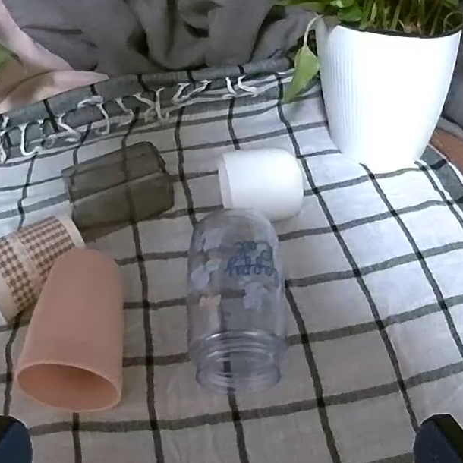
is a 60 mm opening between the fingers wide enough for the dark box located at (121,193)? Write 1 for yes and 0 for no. 0
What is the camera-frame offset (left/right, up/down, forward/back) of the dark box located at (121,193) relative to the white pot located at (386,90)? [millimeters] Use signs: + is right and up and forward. -235, -89, +37
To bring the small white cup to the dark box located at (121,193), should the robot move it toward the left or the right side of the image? left
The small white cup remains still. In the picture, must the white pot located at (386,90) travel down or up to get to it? down
